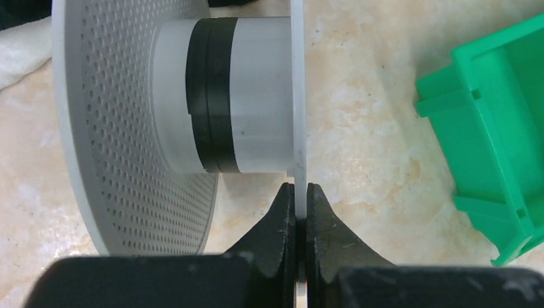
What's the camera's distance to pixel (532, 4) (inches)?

Estimated at 12.7 inches.

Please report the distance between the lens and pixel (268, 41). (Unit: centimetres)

I'd say 15.2 centimetres.

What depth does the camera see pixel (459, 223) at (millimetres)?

311 millimetres.

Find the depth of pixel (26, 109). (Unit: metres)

Looks like 0.284 metres.

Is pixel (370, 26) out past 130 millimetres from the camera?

Yes.

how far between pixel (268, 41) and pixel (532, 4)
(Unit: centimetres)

It's about 32.4 centimetres.

